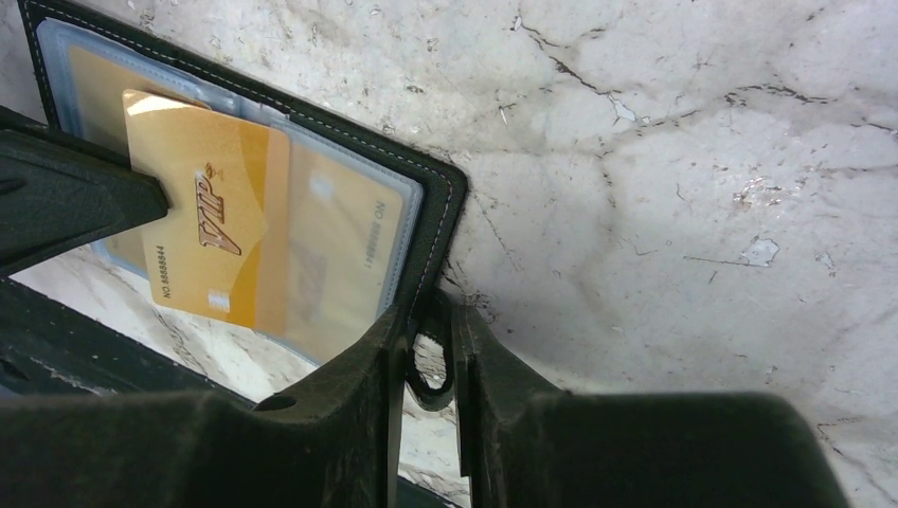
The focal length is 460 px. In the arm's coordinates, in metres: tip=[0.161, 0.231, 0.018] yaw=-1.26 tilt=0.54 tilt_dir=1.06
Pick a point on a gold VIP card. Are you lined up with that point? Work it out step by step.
Gold VIP card: pixel (269, 248)
Going straight down, the gripper lands at: (435, 308)
Offset right in the picture ≈ -0.059 m
Offset up in the picture ≈ 0.015 m
Picture right, in the arm's axes = (cos(yaw), sin(yaw)) = (cos(-1.26), sin(-1.26)) = (0.306, -0.952)
Picture up, in the arm's axes = (-sin(yaw), cos(yaw)) = (0.952, 0.306)
Move = offset right × picture right + offset up × picture up = -0.059 × (0.306, -0.952) + 0.015 × (0.952, 0.306) = (-0.004, 0.061) m
Goal = tip + move = (0.161, 0.231) + (-0.004, 0.061) = (0.157, 0.292) m
Distance to move = √((-0.004)² + 0.061²) = 0.061 m
Lined up (within 0.02 m)? 0.061 ≥ 0.02, so no
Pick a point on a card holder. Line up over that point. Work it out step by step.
Card holder: pixel (200, 82)
Going straight down, the gripper lands at: (435, 308)
Offset right in the picture ≈ -0.075 m
Offset up in the picture ≈ 0.068 m
Picture right, in the arm's axes = (cos(yaw), sin(yaw)) = (cos(-1.26), sin(-1.26)) = (0.306, -0.952)
Picture up, in the arm's axes = (-sin(yaw), cos(yaw)) = (0.952, 0.306)
Move = offset right × picture right + offset up × picture up = -0.075 × (0.306, -0.952) + 0.068 × (0.952, 0.306) = (0.042, 0.092) m
Goal = tip + move = (0.161, 0.231) + (0.042, 0.092) = (0.203, 0.323) m
Distance to move = √(0.042² + 0.092²) = 0.101 m
Already lined up (within 0.02 m)? 0.101 ≥ 0.02, so no
